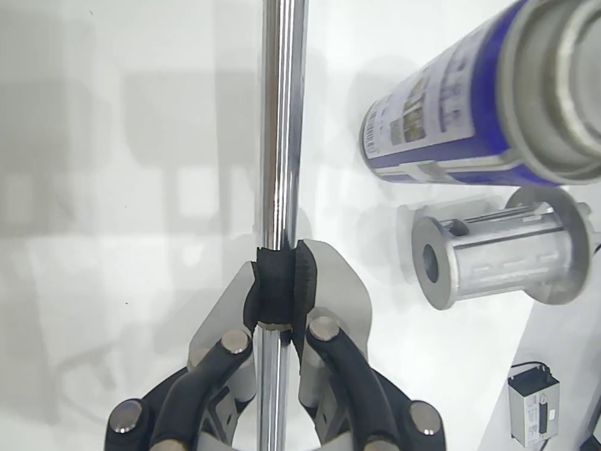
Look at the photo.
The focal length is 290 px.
The small grey adapter measures 15.2 cm across.
The distance between the camera and the small grey adapter comes out to 84.1 cm.
